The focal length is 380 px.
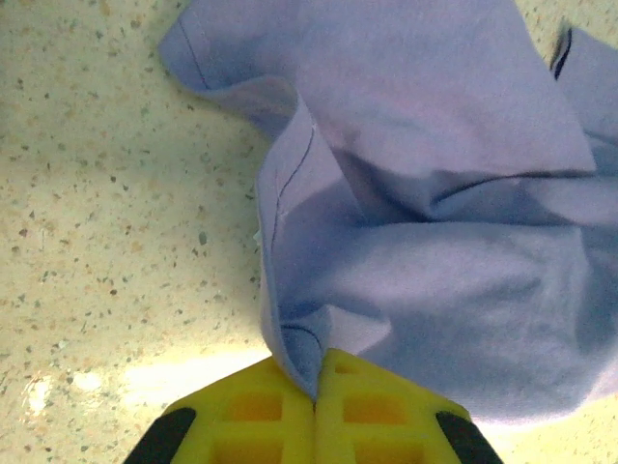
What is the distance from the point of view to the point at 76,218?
0.142m

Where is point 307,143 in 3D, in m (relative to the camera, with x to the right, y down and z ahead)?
(-0.001, -0.037, 0.158)

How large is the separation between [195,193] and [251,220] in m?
0.026

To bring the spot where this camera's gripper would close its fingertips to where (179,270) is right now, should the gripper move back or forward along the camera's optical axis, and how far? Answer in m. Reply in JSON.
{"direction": "forward", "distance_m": 0.066}

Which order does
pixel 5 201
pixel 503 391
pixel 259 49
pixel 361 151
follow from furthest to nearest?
pixel 503 391 → pixel 361 151 → pixel 259 49 → pixel 5 201

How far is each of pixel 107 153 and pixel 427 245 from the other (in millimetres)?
144

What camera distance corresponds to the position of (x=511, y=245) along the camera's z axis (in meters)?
0.197

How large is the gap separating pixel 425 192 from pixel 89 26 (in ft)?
0.516

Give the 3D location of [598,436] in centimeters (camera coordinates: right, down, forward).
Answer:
(22.9, 16.2, 29.5)

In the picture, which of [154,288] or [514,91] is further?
[514,91]

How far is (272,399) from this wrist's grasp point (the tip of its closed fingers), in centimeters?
2.4

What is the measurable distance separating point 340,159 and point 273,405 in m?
0.126

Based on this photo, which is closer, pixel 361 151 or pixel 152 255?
pixel 152 255

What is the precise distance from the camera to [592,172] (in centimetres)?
22.5

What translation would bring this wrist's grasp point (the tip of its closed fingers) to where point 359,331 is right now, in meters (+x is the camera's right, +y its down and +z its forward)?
(0.022, 0.011, 0.076)

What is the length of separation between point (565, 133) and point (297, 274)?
0.579 ft

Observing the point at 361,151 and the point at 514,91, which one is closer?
the point at 361,151

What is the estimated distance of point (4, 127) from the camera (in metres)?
0.129

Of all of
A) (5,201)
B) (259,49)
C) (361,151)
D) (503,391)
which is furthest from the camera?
(503,391)

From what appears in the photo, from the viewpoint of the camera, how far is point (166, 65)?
5.60 inches

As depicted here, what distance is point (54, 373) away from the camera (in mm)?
148

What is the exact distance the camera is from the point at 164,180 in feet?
0.495

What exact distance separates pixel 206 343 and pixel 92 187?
8.1cm

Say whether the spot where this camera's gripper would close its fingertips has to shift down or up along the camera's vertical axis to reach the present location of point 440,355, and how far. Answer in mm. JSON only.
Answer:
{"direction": "down", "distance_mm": 28}

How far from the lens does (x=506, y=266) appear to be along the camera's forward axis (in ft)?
0.643

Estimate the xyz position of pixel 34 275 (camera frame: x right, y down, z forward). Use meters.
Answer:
(-0.103, 0.016, 0.140)

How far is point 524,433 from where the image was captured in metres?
0.261
